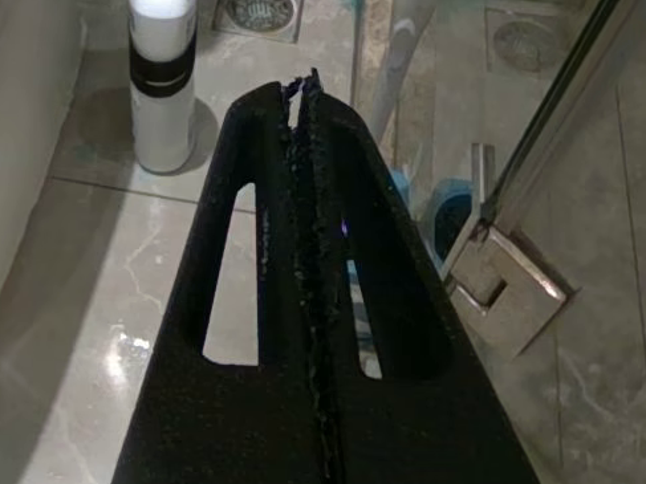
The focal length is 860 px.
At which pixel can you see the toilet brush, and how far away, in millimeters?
[415, 9], 494 millimeters

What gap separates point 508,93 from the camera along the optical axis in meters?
0.49

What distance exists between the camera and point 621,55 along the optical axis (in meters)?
0.38

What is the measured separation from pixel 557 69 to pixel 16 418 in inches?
21.38

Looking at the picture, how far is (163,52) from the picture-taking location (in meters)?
0.72

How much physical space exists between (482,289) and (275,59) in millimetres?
512

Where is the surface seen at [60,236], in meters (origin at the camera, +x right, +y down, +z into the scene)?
(-0.259, -0.005, 0.818)

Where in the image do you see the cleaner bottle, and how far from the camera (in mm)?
[162,55], 718 mm

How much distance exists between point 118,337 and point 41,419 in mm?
99

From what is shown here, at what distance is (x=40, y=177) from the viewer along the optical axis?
0.82 meters

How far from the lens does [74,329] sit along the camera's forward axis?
0.78m

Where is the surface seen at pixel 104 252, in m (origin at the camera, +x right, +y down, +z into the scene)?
(-0.214, 0.010, 0.818)

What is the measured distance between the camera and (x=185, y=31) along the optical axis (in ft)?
2.35

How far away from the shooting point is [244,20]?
0.99m

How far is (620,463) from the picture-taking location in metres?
0.79
